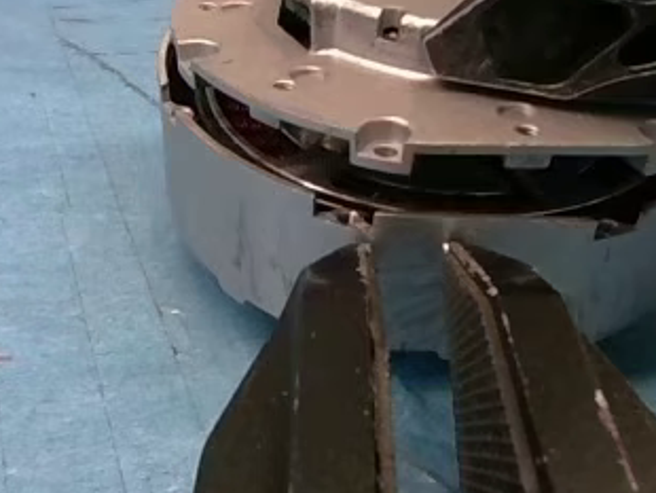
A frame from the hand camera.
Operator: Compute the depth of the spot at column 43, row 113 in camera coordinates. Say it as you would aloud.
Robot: one hundred ninety-one millimetres
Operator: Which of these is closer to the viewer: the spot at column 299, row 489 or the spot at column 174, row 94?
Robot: the spot at column 299, row 489
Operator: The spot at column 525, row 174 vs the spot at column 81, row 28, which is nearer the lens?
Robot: the spot at column 525, row 174
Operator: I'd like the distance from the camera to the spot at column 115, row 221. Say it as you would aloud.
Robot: one hundred fifty-eight millimetres
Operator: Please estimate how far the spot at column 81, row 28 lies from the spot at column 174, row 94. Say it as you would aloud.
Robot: one hundred twenty-three millimetres
